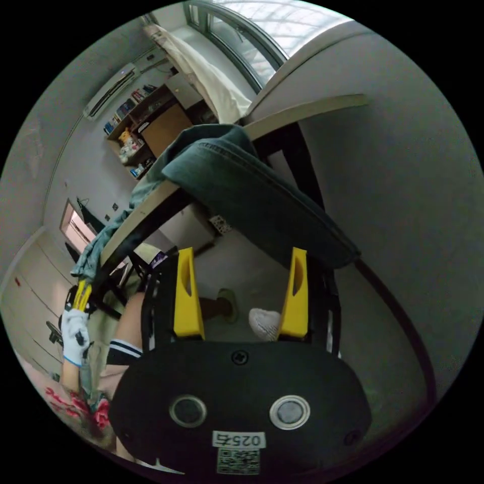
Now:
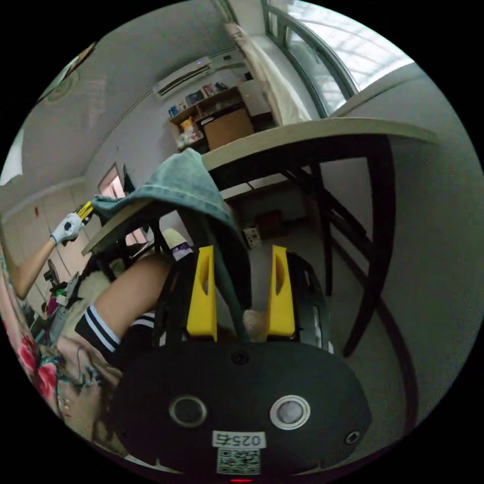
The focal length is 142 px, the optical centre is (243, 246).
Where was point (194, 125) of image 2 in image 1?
[132, 135]
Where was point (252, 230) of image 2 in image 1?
[218, 217]
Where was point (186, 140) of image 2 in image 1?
[128, 153]
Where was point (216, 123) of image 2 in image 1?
[152, 127]
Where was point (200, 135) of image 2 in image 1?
[140, 143]
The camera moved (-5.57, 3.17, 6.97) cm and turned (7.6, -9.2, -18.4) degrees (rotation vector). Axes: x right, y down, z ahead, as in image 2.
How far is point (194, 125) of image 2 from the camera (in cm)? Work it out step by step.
Match in image 1: (132, 135)
Lens distortion: too large to triangulate
Depth by eye ≈ 127.5 cm
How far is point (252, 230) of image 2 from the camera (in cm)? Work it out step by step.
Match in image 1: (218, 217)
Lens distortion: small
Corrected for the turn = (218, 217) rotated by (-7.6, 9.2, 18.4) degrees = (248, 234)
Parallax in x = 248 - 252 = -4 px, too small to triangulate
Depth by eye ≈ 165.2 cm
